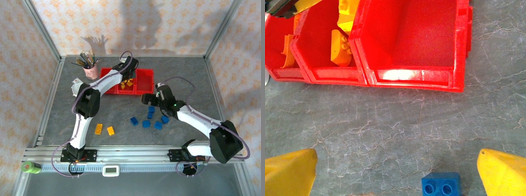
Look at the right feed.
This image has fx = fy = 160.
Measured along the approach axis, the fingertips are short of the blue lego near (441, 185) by 2.5 centimetres.
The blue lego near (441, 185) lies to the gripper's right.
